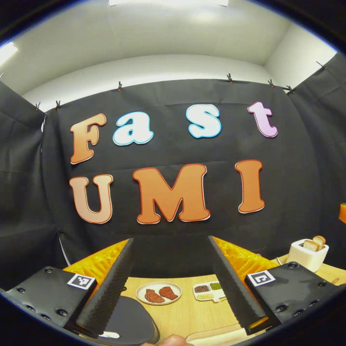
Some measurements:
**Question:** Camera distance of point 111,134?
**Answer:** Roughly 805 millimeters.

**Question:** Give me the depth of point 185,86.
**Answer:** It's roughly 859 millimeters from the lens.

**Question:** Is point 108,193 less than 330 millimeters away from where the picture was taken?
**Answer:** no

**Question:** Where along the depth axis is point 111,156, counting from the camera?
**Answer:** It's about 779 millimeters away.

**Question:** Can you tell how far point 289,203 is from the camera?
**Answer:** 768 millimeters from the camera.

**Question:** depth of point 232,154
**Answer:** Its depth is about 778 millimeters.

